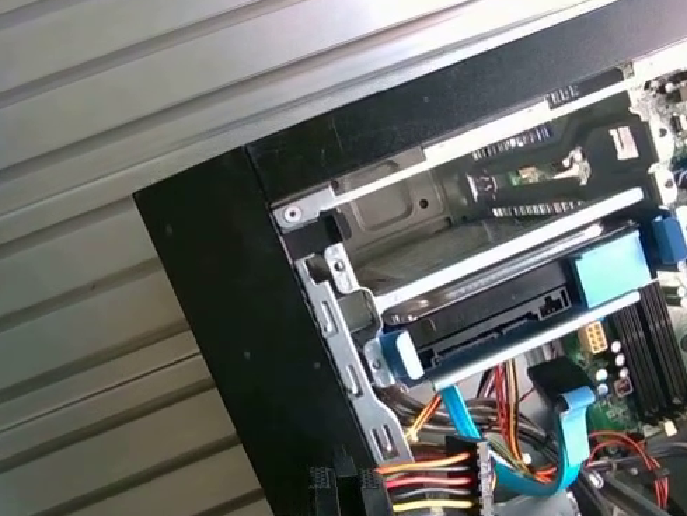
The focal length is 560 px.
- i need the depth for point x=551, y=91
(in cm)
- 18 centimeters.
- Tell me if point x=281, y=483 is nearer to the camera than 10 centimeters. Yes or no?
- No.
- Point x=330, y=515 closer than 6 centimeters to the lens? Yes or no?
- No.
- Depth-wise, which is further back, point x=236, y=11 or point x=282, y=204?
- Point x=236, y=11.
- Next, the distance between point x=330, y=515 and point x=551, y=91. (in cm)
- 14 centimeters.
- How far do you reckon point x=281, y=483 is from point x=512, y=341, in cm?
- 10 centimeters.
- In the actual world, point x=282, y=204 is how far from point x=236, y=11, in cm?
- 22 centimeters.
